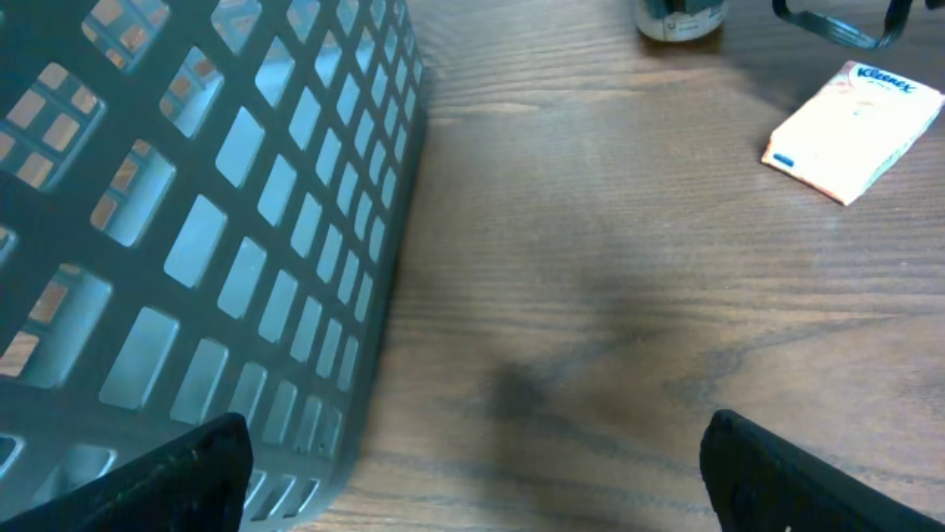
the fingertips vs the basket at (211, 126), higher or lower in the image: Lower
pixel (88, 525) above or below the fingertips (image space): Below
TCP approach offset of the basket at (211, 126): 7.0cm
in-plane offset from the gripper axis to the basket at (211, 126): Left: 7.5cm and up: 4.8cm
